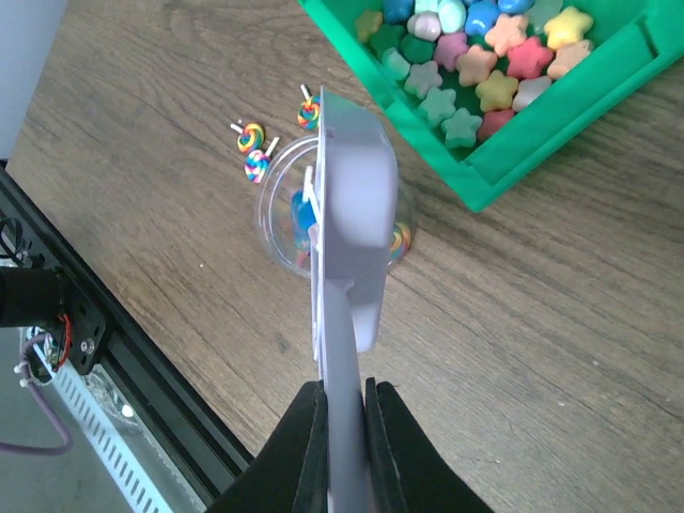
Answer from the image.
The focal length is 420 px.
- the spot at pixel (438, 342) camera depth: 26 cm
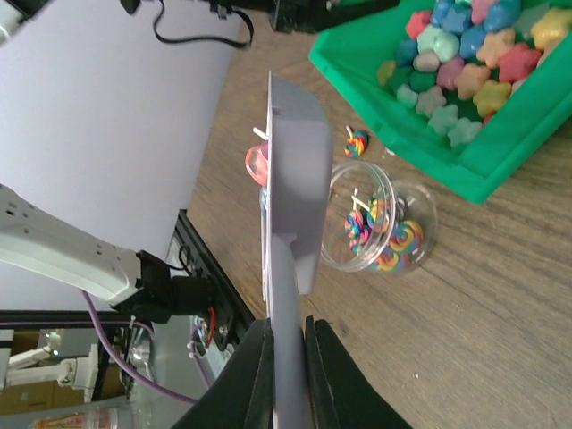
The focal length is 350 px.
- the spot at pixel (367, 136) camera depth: 34 cm
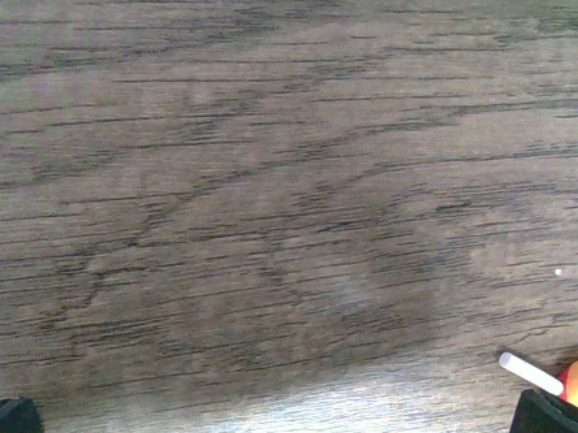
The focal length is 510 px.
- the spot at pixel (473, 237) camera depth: 11 cm
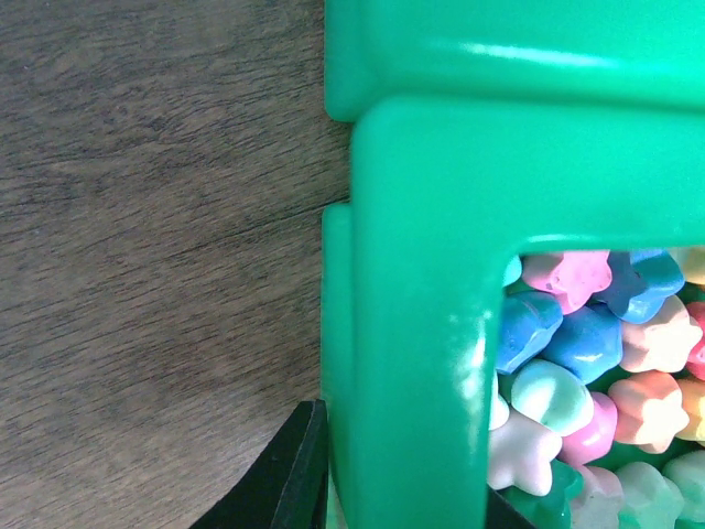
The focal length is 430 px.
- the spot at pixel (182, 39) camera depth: 9 cm
